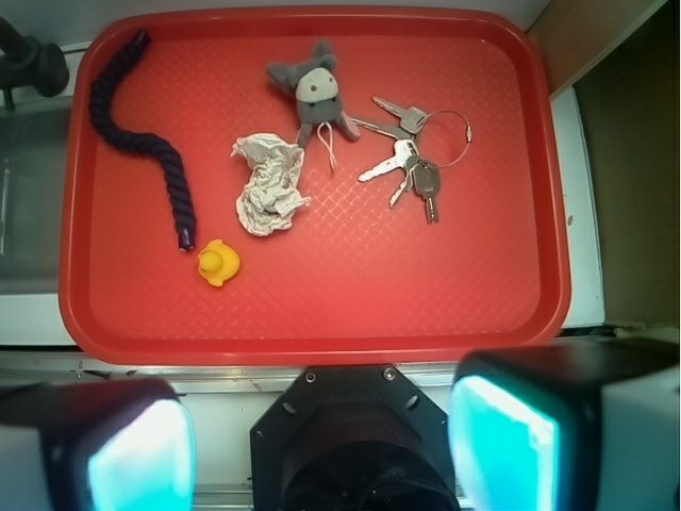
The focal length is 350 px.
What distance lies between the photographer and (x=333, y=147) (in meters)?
0.304

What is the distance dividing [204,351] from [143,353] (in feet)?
0.164

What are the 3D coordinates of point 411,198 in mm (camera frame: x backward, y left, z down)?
(-304, -76, -54)

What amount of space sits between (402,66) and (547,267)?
222mm

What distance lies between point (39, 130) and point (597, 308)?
558 mm

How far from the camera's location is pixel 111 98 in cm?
29.8

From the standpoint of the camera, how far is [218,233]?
0.295 m

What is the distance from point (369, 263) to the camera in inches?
11.75

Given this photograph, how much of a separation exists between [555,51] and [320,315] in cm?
32.5

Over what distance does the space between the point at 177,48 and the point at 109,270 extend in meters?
0.207

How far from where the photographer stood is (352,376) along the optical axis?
0.276 meters

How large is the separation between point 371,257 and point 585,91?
0.268m

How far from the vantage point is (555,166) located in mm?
300

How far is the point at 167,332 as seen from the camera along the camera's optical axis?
0.289 m

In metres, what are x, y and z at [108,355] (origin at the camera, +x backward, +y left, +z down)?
(-0.274, 0.173, 0.076)

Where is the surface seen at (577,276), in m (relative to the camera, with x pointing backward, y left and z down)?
(-0.317, -0.238, 0.015)

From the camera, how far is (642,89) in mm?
253

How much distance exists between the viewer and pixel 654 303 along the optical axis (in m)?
0.266
